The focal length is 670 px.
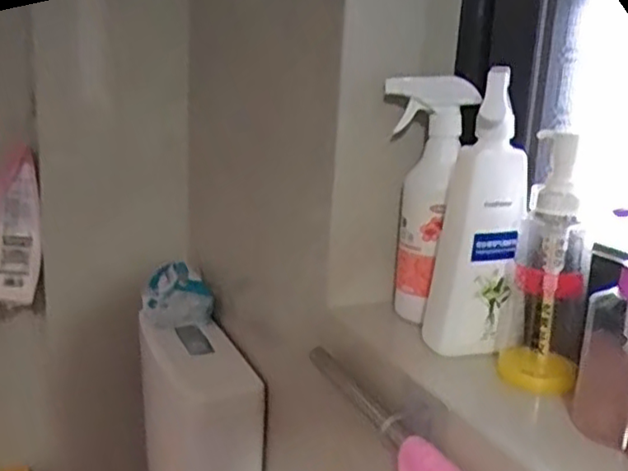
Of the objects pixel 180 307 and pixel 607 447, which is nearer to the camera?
pixel 607 447

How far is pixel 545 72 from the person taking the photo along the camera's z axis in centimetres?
61.7

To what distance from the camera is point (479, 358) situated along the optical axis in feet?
1.909

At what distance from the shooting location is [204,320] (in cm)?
107.0

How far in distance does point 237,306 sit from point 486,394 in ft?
1.845

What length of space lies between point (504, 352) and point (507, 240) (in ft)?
0.316

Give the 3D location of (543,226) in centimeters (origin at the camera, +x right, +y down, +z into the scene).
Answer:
(17.8, -0.7, 51.8)

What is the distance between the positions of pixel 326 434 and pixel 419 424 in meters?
0.403

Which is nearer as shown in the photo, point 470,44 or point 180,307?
point 470,44

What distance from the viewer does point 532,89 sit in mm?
617

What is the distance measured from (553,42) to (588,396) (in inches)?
12.76

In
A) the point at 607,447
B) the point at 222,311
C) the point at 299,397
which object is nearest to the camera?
the point at 607,447

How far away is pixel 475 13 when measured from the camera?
65.4 centimetres

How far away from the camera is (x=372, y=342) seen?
661mm

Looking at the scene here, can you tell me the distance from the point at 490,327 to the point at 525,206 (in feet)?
0.358

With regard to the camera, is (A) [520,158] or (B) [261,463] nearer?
(A) [520,158]

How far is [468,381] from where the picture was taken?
0.557m

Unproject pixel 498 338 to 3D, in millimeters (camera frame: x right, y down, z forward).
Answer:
(161, 89, 582)

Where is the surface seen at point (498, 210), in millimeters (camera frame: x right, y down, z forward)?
(155, -21, 563)

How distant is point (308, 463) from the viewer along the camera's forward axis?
36.81 inches

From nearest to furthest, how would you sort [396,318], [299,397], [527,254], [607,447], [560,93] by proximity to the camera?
[607,447] → [527,254] → [560,93] → [396,318] → [299,397]

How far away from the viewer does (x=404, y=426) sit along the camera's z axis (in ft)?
1.747

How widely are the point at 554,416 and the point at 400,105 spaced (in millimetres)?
328
